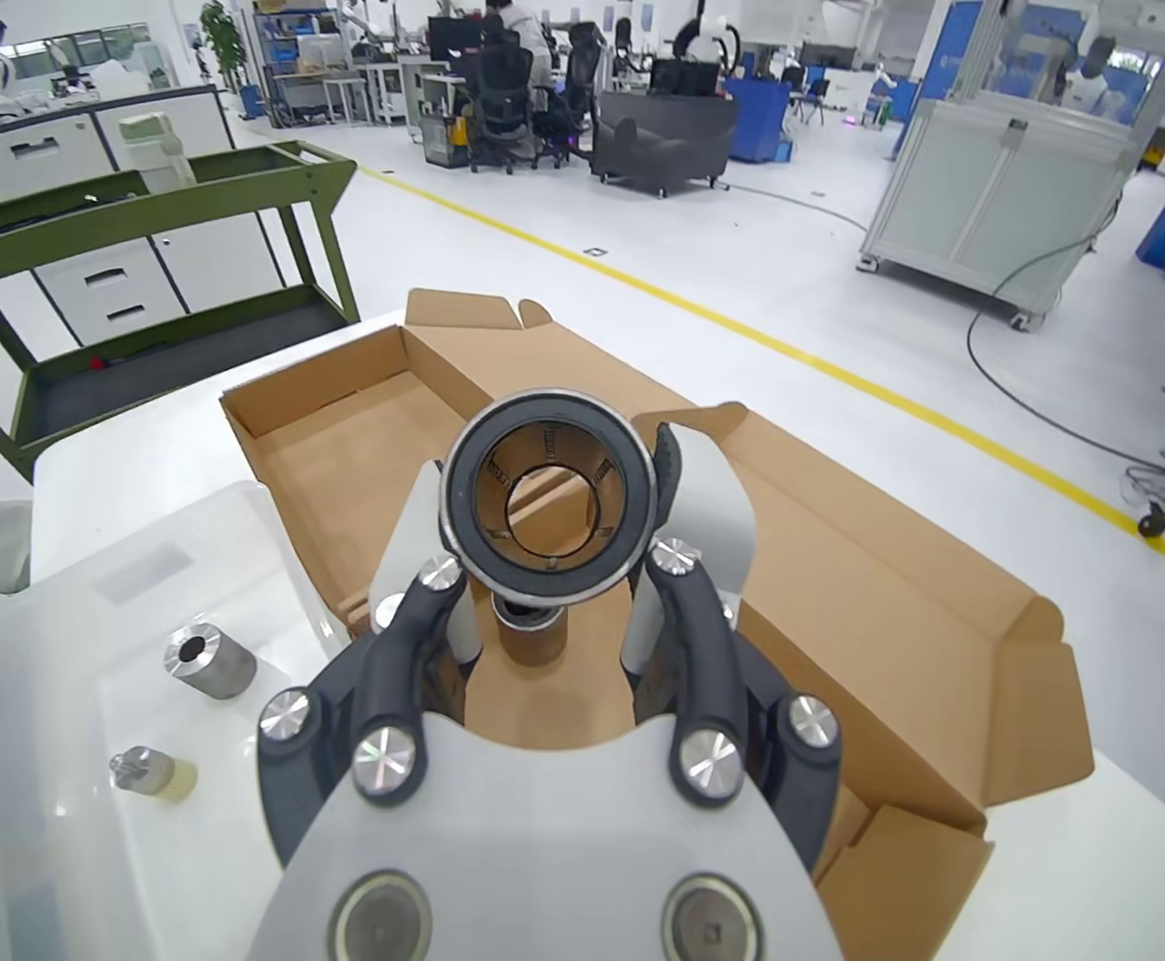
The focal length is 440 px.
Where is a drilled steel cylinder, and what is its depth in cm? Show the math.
Pixel: (209, 660)
Endpoints: (169, 638), (251, 682)
Apparent size = √((251 - 169)² + (682 - 638)²) = 93 px
Actual size ≈ 6.3 cm
Distance = focal length × actual size / apparent size = 440 × 6.3 / 93 = 29.8 cm
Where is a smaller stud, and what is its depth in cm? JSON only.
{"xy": [147, 773], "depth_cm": 24.0}
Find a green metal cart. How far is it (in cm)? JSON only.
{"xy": [243, 195], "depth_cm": 68.7}
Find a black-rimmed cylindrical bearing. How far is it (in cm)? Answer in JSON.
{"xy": [548, 496], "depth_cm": 35.6}
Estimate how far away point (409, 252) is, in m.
2.409
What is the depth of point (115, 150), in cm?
112.6
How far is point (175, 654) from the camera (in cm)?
28.1
